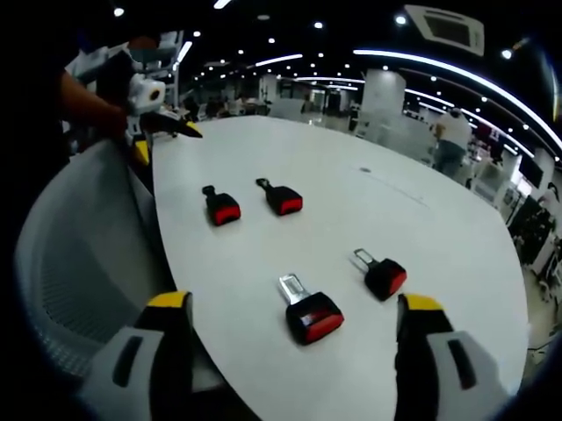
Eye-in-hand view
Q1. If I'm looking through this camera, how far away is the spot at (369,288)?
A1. ~21.9 cm

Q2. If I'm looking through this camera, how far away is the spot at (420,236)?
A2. ~31.6 cm

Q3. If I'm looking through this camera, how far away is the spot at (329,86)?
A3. ~475.1 cm

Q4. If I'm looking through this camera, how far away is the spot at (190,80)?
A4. ~412.2 cm

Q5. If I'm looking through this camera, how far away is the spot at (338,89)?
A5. ~467.2 cm

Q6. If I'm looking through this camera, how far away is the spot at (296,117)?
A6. ~147.9 cm

